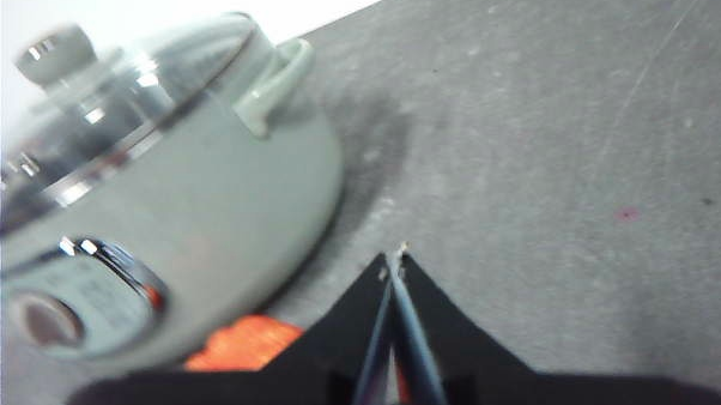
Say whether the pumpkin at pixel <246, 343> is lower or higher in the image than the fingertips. Lower.
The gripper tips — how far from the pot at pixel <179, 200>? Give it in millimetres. 192 millimetres.
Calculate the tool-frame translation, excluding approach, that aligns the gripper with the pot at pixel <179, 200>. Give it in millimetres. 113 millimetres left, 51 millimetres down.
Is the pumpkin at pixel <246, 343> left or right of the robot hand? Left.
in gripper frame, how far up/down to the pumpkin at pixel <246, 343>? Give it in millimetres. 100 millimetres down.
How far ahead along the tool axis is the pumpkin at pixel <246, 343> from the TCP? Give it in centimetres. 9.2 centimetres.
